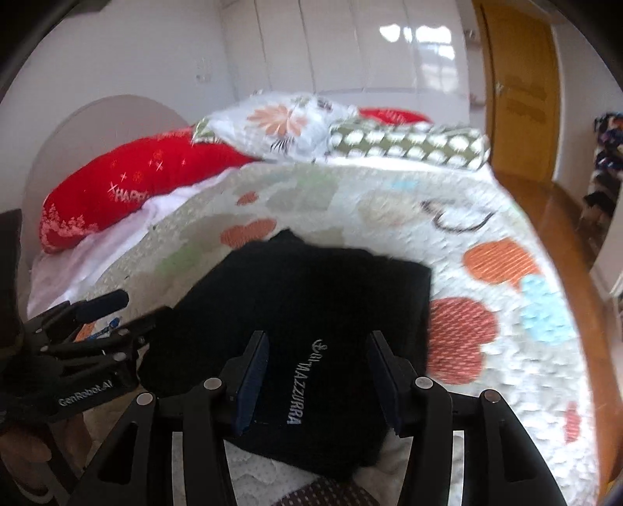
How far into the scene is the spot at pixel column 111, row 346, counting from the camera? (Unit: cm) Approximately 9.0 cm.
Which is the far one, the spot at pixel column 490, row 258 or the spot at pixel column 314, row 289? The spot at pixel column 490, row 258 is the farther one.
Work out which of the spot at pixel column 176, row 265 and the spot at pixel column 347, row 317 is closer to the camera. The spot at pixel column 347, row 317 is nearer the lens.
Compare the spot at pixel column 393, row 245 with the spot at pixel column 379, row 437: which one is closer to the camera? The nearer one is the spot at pixel column 379, row 437.
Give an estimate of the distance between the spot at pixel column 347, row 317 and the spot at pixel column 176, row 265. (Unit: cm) Roughly 27.9 cm.
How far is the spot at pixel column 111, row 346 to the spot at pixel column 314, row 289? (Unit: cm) The distance is about 14.2 cm.
